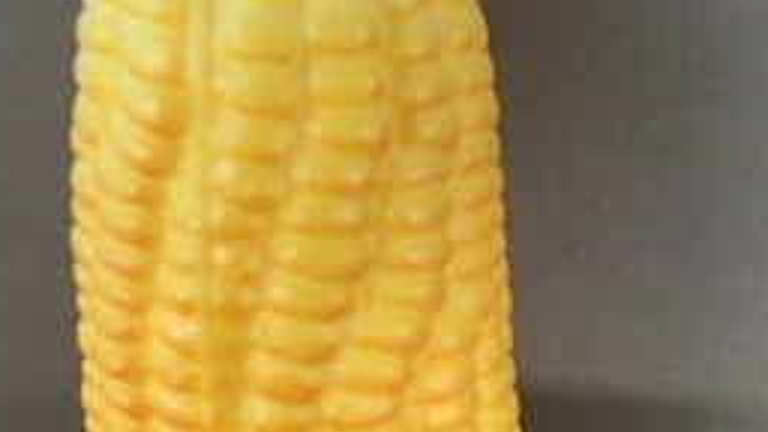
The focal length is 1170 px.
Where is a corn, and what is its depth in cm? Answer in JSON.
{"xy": [289, 232], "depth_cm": 10.2}
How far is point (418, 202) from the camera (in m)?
0.104
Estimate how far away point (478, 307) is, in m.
0.112
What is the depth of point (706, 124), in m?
0.140
